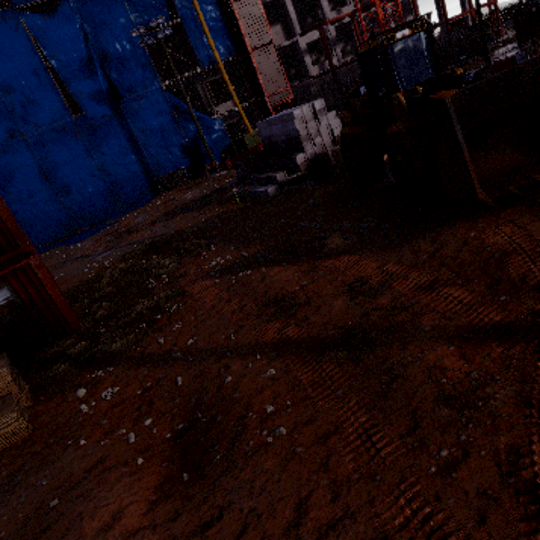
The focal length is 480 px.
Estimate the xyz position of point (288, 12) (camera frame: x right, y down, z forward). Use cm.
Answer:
(200, -2491, 5118)

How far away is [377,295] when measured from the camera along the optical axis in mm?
9324

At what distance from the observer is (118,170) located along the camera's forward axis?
43.6 metres

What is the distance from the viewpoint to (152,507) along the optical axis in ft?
20.5

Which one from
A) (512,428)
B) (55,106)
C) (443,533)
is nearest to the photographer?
(443,533)

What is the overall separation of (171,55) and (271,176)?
32.4 m

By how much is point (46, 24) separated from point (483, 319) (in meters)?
42.9

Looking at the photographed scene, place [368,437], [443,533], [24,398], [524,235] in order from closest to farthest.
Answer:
[443,533] → [368,437] → [524,235] → [24,398]

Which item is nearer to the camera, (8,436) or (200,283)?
(8,436)

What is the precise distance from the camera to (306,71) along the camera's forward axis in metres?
52.9

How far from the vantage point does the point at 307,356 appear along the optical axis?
8.28 meters

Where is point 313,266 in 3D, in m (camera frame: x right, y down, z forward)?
(1.14, -0.02, 12.23)

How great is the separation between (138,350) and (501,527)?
939cm

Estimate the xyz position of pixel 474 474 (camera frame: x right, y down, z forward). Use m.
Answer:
(2.15, 2.15, 4.75)

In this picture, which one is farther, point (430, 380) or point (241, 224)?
point (241, 224)

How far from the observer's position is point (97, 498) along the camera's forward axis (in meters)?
6.64

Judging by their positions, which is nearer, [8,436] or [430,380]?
[430,380]

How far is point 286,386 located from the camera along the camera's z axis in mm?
7703

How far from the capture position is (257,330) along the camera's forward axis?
10166mm

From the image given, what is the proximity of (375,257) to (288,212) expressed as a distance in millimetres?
8180

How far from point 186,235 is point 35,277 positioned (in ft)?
30.0

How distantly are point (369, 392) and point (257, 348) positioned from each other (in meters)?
3.10

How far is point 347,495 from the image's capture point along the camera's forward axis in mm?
5157
